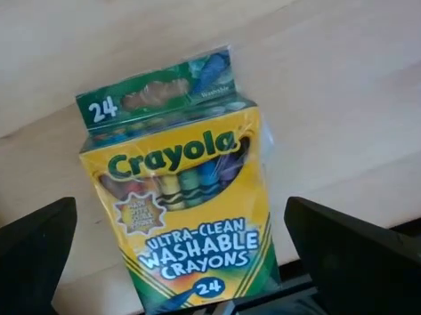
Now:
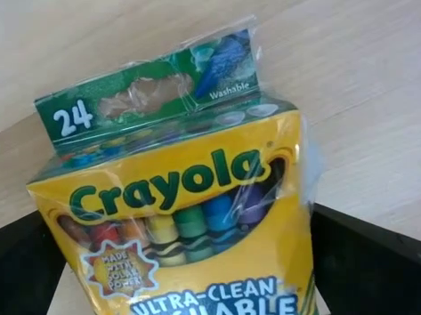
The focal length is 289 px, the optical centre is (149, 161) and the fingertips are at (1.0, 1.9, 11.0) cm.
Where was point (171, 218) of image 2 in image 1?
[176, 176]
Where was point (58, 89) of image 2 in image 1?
[92, 88]
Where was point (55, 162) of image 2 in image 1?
[93, 139]
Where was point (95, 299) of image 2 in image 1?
[121, 236]
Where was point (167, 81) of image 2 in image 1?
[172, 84]
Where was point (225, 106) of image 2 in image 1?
[212, 102]
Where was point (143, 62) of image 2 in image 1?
[156, 70]
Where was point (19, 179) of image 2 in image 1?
[56, 153]
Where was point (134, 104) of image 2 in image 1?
[149, 100]
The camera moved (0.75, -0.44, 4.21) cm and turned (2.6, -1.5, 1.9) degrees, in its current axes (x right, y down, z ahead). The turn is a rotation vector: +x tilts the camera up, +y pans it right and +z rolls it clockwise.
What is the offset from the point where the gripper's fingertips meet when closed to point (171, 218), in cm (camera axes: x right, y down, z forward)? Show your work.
Match in image 1: (176, 176)
Lens distortion: small
Without the rotation = (176, 176) rotated by (-2.6, 1.5, -1.9) degrees = (184, 188)
Disparity in y = 188 - 218 = -30 px
Pixels from centre = 188 - 161 = 27 px
Depth = (focal length * move down - pixels from centre * move ahead) / disparity = (289 * (-0.44) - 27 * 4.21) / (-30) = (-127.16 - 113.67) / (-30) = -240.83 / (-30) = 8.0 cm
Right of the camera = (x - centre x) * depth / focal length = (171 - 149) * 8.0 / 289 = 0.6 cm
Down from the camera = (y - centre y) * depth / focal length = (218 - 161) * 8.0 / 289 = 1.6 cm
From the fingertips = (right, down, depth) - fingertips = (0.6, 1.6, 8.0) - (1.0, 1.9, 11.0) = (-0.4, -0.3, -3.0) cm
Between the fingers? maybe
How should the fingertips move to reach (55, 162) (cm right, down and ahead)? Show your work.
Match in image 1: (93, 139)
Lens distortion: small
Without the rotation = (93, 139) rotated by (-2.6, 1.5, -1.9) degrees = (100, 154)
Disparity in x = 100 - 55 = 45 px
Pixels from centre = 100 - 149 = -49 px
Depth = (focal length * move right - pixels from centre * move ahead) / disparity = (289 * 0.75 - (-49) * 4.21) / 45 = (216.75 - (-206.29)) / 45 = 423.04 / 45 = 9.4 cm
Right of the camera = (x - centre x) * depth / focal length = (55 - 149) * 9.4 / 289 = -3.1 cm
Down from the camera = (y - centre y) * depth / focal length = (162 - 161) * 9.4 / 289 = 0.0 cm
From the fingertips = (right, down, depth) - fingertips = (-3.1, 0.0, 9.4) - (1.0, 1.9, 11.0) = (-4.1, -1.9, -1.6) cm
Between the fingers? no
